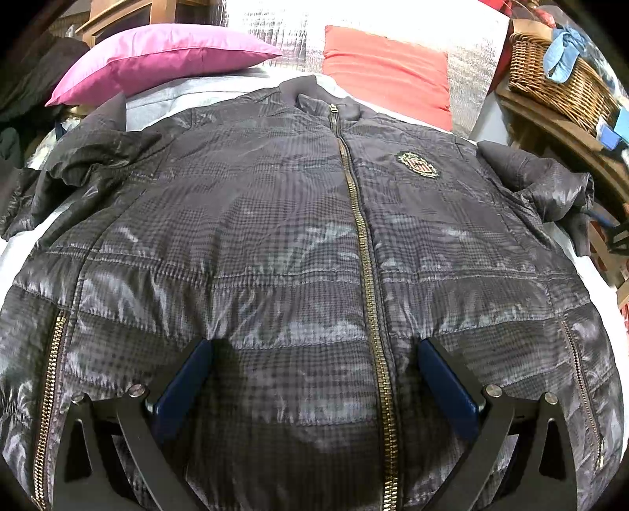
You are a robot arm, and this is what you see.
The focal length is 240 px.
Locate a brass zipper with one point. Answer in JSON.
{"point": [360, 236]}

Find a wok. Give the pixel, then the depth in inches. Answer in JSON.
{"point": null, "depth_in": null}

Is there a dark checked quilted jacket in view? Answer in JSON.
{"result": true}

Range to the spot at pixel (404,307)? (in inches) Round it. Answer in JSON.
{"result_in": 5}

need distance the spot at pixel (434,208) to the orange-red cushion at (389,71)
(in inches) Round it. Answer in JSON.
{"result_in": 26}

Is the gap between the camera and the spot at pixel (352,298) smaller than 10 inches? Answer in JSON.
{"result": true}

From where the camera sits, does the crest badge lie nearer than the spot at pixel (194,284)? Answer in JSON.
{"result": false}

